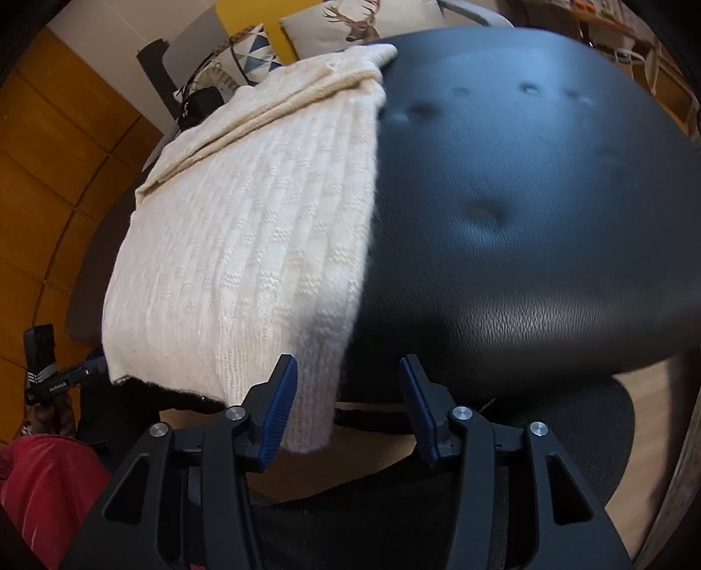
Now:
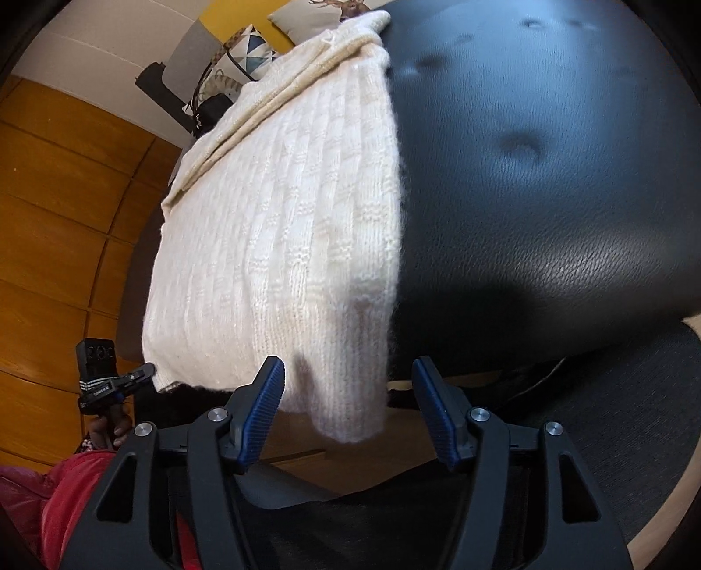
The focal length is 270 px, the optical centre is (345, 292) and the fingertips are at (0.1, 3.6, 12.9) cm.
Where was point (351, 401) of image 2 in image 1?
[303, 416]
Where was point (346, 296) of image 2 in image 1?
[309, 326]
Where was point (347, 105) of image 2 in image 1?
[336, 140]
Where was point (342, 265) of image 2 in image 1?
[309, 298]
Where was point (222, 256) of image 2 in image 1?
[193, 262]
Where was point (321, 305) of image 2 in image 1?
[285, 330]
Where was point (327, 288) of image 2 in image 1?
[293, 315]
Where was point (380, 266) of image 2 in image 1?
[342, 305]
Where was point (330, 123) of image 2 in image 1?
[316, 154]
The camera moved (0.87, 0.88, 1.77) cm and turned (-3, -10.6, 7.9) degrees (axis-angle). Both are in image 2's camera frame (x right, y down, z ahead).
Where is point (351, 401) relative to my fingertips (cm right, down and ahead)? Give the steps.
In image 1: (303, 416)
Lens distortion: too large to triangulate
Estimated depth ≈ 12.8 cm
Right of the camera ≈ 0.3 cm
Down from the camera ≈ 5.4 cm
From the fingertips = (right, down, depth) − fingertips = (0.3, 5.4, 12.8) − (0.1, 3.6, 12.9) = (0.2, 1.8, -0.1) cm
Between the fingers? maybe
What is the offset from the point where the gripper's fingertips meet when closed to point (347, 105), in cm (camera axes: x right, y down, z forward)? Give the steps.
In image 1: (336, 140)
Lens distortion: too large to triangulate
Estimated depth ≈ 17.7 cm
Right of the camera ≈ 0.1 cm
Down from the camera ≈ -14.9 cm
From the fingertips = (right, down, depth) − fingertips = (0.1, -14.9, 17.7) − (0.1, 3.6, 12.9) = (0.0, -18.5, 4.8) cm
Between the fingers? no
